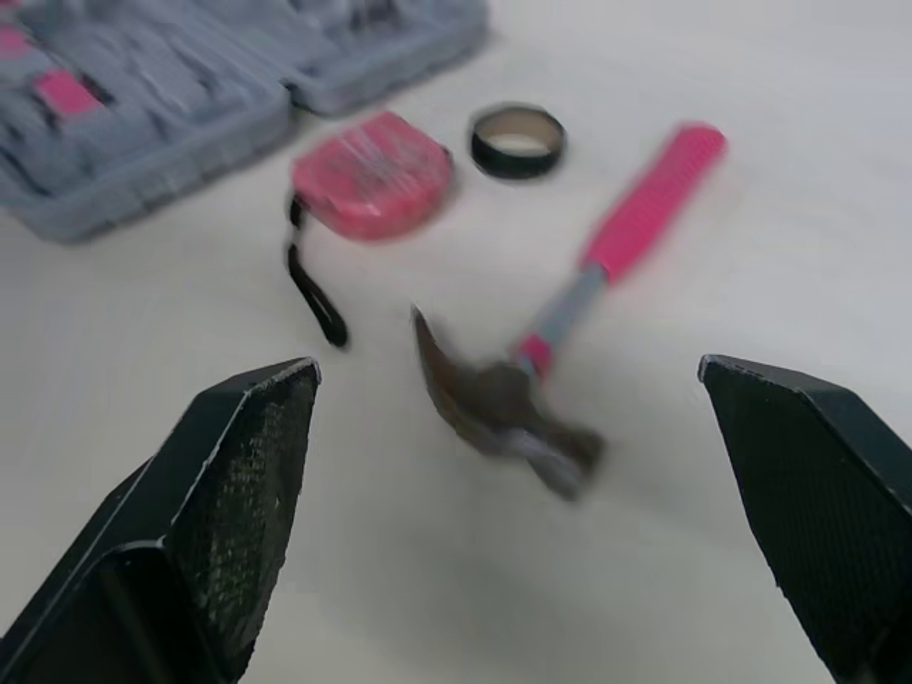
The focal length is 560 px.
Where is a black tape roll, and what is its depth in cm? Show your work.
Location: (530, 121)
Opposite edges: (470, 141), (565, 141)
Apparent size = 565 - 470 = 95 px
Real size: about 4.3 cm
Distance from the camera = focal length * real size / apparent size = 560 * 4.3 / 95 = 25.3 cm
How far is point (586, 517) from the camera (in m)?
0.148
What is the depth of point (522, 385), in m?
0.170
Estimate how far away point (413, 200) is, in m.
0.222
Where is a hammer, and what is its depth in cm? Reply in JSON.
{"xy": [492, 406], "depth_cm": 16.6}
